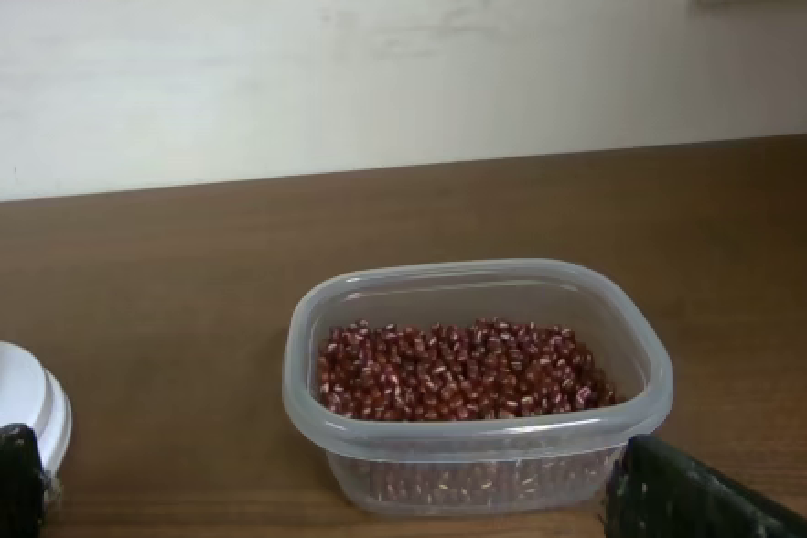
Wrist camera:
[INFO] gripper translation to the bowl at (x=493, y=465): right by 62 millimetres; down by 108 millimetres; forward by 107 millimetres
